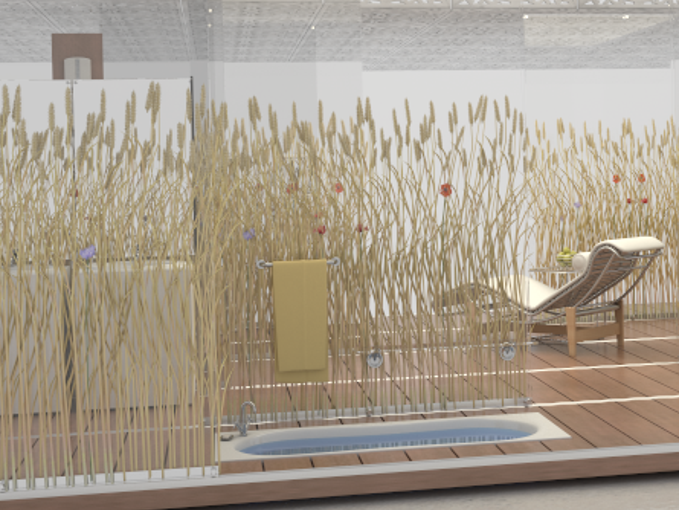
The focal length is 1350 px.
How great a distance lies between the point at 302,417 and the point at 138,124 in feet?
6.92

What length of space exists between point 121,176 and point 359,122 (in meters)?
1.72

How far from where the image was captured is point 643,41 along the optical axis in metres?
11.2

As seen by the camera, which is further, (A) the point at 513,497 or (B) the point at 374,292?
(B) the point at 374,292

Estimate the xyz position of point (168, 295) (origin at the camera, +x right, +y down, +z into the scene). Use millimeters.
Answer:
(-731, 171, 6023)

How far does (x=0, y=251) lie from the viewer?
5955 mm

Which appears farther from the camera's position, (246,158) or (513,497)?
(246,158)

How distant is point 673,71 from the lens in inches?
346

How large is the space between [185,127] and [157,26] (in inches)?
17.7

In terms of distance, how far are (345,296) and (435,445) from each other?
1.15 m

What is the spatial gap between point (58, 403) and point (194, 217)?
969mm

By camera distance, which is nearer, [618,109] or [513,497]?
[513,497]

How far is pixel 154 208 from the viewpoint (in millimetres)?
6000

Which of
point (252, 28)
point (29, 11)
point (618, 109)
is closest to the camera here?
point (29, 11)

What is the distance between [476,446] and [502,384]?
102 centimetres

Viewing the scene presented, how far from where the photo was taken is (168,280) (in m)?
6.02

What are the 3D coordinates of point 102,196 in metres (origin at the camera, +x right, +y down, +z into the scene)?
(-1.00, -0.26, 5.98)

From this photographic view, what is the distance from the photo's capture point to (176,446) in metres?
6.06

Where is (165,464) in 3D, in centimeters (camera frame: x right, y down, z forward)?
(-74, 90, 607)

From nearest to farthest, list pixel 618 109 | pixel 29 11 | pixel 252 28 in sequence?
pixel 29 11, pixel 252 28, pixel 618 109

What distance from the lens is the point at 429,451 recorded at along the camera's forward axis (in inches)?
253

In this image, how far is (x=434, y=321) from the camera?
7403 mm

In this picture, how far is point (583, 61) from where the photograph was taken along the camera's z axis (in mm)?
11191
